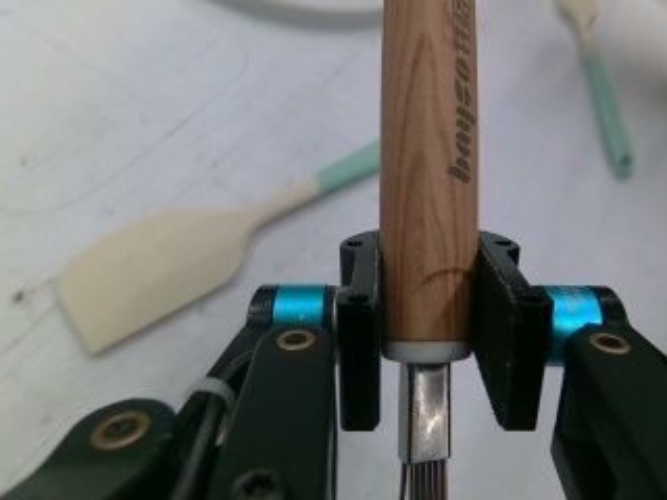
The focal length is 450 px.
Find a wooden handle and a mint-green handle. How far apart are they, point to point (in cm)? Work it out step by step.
Wooden handle: at (428, 46), depth ≈ 8.1 cm
Mint-green handle: at (615, 140), depth ≈ 27.5 cm
Gap across the image ≈ 13.8 cm
Depth gap = 27.5 - 8.1 = 19.4 cm
Distance = sqrt(gap across the image^2 + depth gap^2) = sqrt(13.8^2 + 19.4^2) = 23.8 cm
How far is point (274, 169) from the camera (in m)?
0.206
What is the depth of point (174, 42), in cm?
22.8
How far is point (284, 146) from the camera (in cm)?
21.3
